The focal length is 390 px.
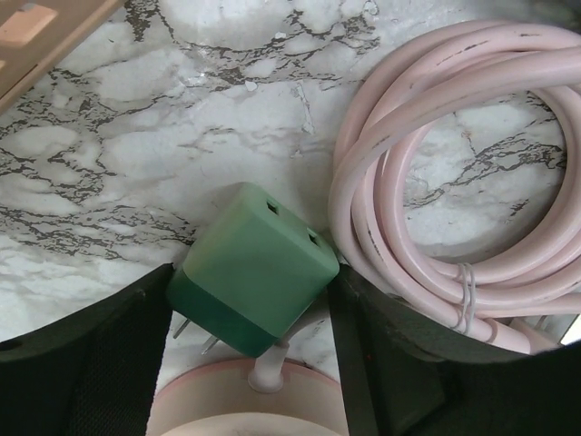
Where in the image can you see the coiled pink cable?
(500, 154)

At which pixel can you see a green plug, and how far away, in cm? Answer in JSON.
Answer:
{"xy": [254, 268], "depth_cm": 11.9}

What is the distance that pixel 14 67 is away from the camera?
0.11 meters

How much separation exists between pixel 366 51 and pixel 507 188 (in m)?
0.07

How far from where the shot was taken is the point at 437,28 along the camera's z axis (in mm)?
124

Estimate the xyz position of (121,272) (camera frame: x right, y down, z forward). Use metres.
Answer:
(-0.066, 0.021, 0.148)

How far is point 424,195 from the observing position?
14.3 centimetres

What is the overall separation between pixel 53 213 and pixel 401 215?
0.12 metres

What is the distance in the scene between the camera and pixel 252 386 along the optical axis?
14.8cm

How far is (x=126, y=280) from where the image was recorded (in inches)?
5.88

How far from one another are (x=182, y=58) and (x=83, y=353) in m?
0.09

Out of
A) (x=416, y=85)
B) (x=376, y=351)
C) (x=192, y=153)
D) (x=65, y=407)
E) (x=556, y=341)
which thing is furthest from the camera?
(x=556, y=341)

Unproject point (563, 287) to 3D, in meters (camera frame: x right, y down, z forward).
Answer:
(0.091, 0.023, 0.135)

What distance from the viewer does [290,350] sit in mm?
165

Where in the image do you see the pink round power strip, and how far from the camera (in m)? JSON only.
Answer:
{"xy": [245, 400], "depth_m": 0.143}

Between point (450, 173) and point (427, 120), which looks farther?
point (450, 173)

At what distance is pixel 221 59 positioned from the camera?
0.408 ft

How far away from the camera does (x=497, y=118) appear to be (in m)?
0.14

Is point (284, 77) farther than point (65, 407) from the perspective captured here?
Yes
